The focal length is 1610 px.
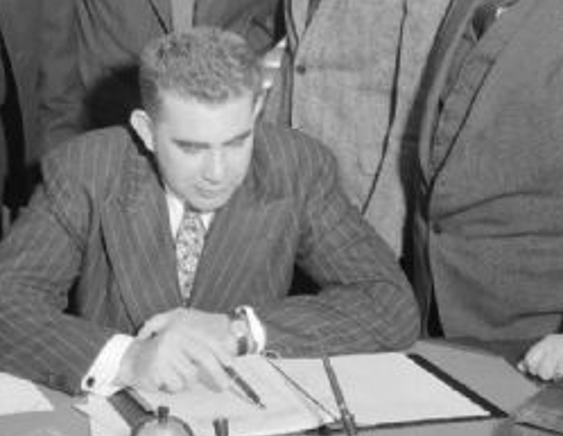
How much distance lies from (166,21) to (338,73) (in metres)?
0.40

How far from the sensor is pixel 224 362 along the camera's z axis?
2392 mm

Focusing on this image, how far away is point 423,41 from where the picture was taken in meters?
3.17

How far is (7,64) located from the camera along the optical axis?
3.38 m

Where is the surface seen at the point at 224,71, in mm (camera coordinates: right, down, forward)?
(-89, -234, 2559)

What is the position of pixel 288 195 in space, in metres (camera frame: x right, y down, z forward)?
(0.01, -0.04, 2.75)

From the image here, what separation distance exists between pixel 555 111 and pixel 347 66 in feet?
1.91

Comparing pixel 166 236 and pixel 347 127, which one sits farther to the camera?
pixel 347 127

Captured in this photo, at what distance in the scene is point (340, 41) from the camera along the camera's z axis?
3253 millimetres

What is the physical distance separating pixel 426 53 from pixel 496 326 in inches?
22.6

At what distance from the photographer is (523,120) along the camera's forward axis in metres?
2.84

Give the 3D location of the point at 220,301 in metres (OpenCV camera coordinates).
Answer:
(-0.10, 0.14, 2.68)

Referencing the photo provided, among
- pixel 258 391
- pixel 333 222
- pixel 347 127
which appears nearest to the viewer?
pixel 258 391

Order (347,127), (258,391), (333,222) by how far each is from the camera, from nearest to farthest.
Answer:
(258,391), (333,222), (347,127)

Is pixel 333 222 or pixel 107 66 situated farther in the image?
pixel 107 66

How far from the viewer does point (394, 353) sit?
8.58 ft

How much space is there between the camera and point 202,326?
8.11 feet

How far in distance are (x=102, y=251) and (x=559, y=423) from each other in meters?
0.90

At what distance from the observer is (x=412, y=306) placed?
268 cm

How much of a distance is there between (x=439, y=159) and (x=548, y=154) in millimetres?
222

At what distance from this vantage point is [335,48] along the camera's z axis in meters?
3.26

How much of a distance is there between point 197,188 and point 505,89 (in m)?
0.60
